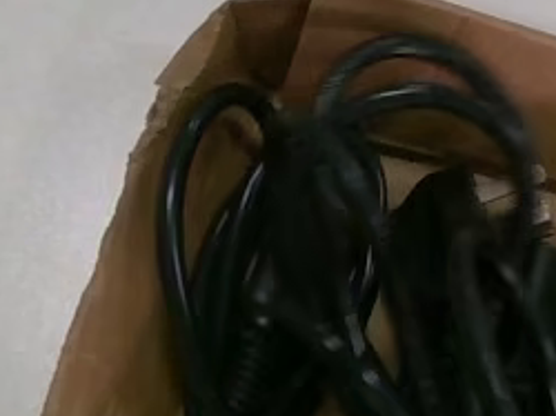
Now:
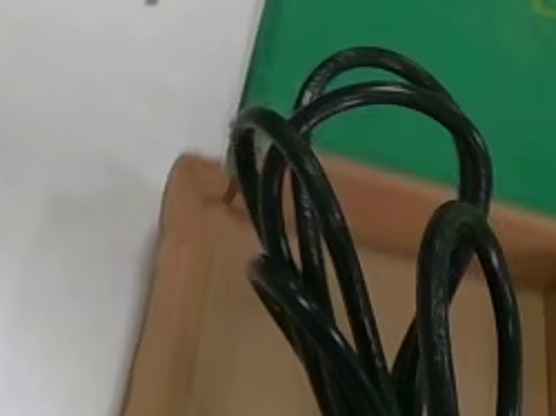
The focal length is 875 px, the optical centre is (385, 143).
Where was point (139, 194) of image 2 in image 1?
out of view
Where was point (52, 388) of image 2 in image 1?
out of view
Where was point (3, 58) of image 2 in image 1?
out of view
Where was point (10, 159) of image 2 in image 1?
out of view
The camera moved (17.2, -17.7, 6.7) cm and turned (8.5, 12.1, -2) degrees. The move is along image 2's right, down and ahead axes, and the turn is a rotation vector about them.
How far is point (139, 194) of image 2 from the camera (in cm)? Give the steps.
Same point in image 1: out of view, so can't triangulate
Depth ≈ 39.3 cm
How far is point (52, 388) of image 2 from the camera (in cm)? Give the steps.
Same point in image 1: out of view, so can't triangulate
Depth ≈ 33.9 cm
